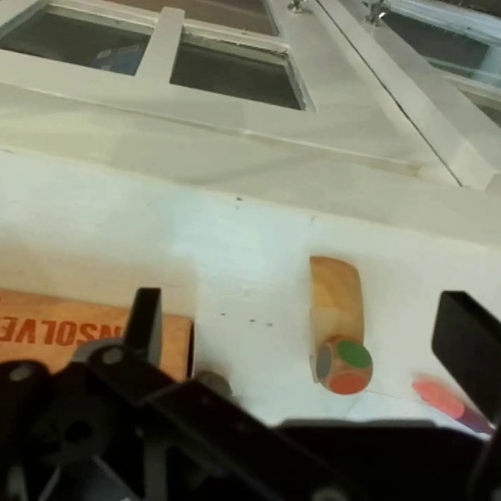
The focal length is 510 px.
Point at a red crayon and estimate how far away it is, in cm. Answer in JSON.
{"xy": [436, 396], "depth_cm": 29.0}
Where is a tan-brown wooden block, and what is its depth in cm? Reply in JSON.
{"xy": [337, 296], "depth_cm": 23.3}
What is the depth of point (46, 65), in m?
0.343
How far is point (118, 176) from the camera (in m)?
0.218
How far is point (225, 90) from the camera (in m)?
0.405
